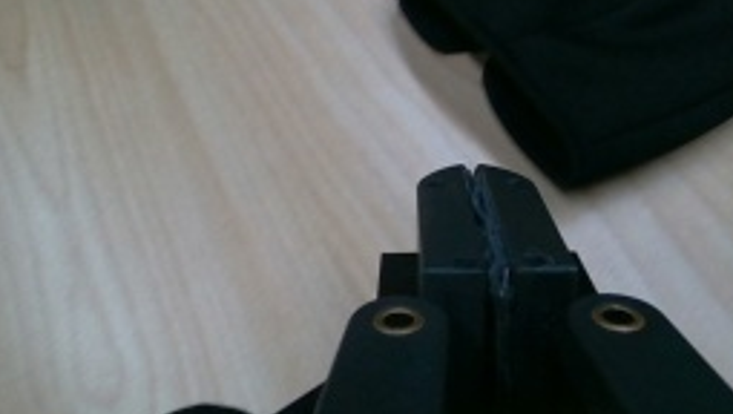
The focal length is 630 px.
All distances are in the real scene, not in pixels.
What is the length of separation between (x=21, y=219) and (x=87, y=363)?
0.146ft

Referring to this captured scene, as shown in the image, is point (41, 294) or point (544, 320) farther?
point (41, 294)

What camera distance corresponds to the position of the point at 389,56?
181 mm

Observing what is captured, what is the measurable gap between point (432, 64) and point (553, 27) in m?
0.035

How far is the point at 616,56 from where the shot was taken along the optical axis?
6.30 inches

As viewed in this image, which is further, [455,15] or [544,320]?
[455,15]

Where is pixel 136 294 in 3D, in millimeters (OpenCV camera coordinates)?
(-53, 20, 152)

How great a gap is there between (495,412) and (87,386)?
102 mm

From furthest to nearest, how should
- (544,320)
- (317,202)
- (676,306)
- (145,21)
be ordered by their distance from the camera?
(145,21), (317,202), (676,306), (544,320)

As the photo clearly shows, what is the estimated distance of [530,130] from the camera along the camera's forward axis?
16.3 centimetres

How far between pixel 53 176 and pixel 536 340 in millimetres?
142

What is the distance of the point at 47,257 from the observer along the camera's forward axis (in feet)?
0.522

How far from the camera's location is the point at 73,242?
16.0 cm

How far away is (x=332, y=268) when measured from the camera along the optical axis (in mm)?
151

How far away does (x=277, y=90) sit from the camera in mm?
178

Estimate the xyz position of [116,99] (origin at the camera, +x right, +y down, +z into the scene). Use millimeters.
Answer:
(-70, -31, 181)

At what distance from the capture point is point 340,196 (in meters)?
0.160

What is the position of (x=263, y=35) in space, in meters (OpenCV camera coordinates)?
(-0.031, -0.052, 0.188)

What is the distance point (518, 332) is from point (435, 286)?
1.1cm

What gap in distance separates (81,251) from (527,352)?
12.2 centimetres

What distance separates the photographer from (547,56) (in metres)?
0.158

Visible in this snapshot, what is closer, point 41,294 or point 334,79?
point 41,294

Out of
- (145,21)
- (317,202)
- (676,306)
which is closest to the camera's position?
(676,306)
